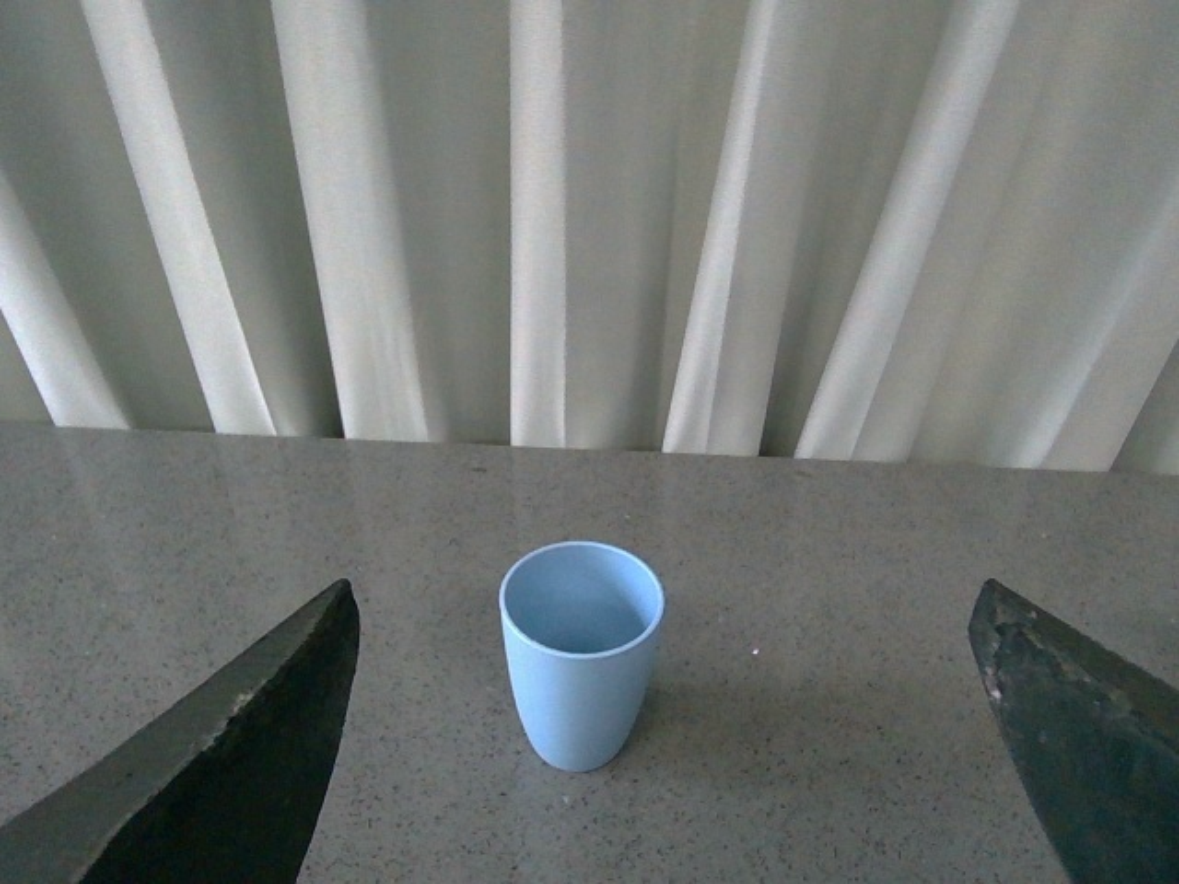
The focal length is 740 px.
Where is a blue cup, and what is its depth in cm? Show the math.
Location: (579, 599)
Edges: (582, 542), (582, 770)
Apparent size = 770 − 542 = 228 px
Physical size ≈ 11.8 cm
Distance from the camera = focal length × physical size ÷ apparent size = 740 × 11.8 ÷ 228 = 38.3 cm
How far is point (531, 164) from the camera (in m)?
0.511
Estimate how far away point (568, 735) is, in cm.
35.9
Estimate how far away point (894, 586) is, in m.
0.516
